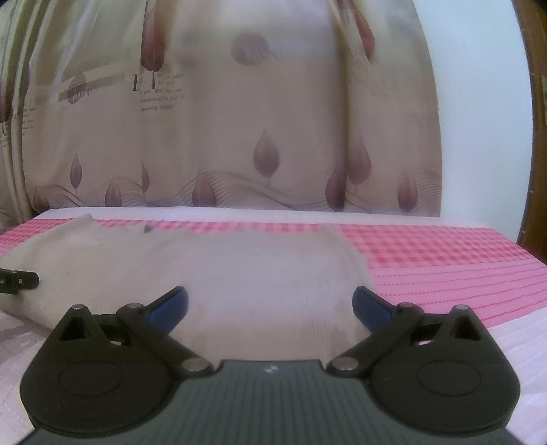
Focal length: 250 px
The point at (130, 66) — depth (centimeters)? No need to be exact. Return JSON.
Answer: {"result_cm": 42}
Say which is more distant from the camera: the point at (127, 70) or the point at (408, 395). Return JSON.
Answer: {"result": "point at (127, 70)"}
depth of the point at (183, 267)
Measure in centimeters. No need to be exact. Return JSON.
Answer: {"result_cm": 26}
